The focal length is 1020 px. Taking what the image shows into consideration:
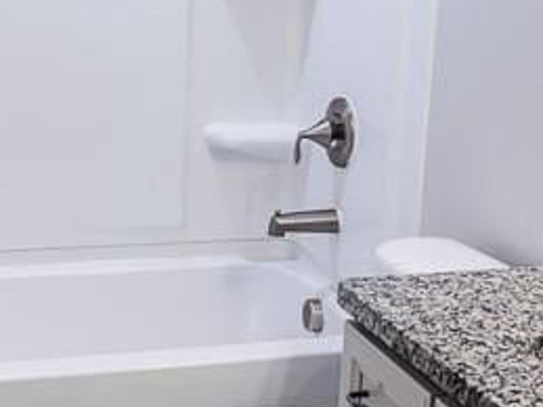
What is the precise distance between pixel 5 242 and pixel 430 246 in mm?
1294

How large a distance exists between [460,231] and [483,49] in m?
0.40

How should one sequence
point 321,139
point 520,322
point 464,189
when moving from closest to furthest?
point 520,322 < point 464,189 < point 321,139

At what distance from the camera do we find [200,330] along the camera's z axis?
3.04 m

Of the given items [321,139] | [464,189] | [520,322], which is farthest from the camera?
[321,139]

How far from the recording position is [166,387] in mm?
2241

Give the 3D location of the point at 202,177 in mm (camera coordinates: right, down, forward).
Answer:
(-207, -78, 3055)

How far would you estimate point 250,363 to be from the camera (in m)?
2.31

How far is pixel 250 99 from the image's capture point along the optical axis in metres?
3.07

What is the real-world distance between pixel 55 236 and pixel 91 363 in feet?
2.61

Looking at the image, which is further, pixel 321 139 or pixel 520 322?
pixel 321 139

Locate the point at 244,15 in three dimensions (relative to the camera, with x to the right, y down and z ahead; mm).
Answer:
(-80, -551, 2998)

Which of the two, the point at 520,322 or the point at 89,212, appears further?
the point at 89,212

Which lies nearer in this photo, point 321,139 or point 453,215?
point 453,215

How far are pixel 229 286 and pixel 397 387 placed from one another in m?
1.79

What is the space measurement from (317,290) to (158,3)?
93 centimetres

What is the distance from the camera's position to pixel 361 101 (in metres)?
2.68

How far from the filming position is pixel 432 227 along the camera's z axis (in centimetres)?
240

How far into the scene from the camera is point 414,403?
1244 millimetres

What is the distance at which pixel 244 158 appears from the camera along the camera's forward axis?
308 cm

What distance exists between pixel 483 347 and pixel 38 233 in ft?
6.27

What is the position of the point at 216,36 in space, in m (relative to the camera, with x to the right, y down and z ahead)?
(-0.16, -0.49, 2.98)

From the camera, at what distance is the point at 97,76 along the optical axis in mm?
2858
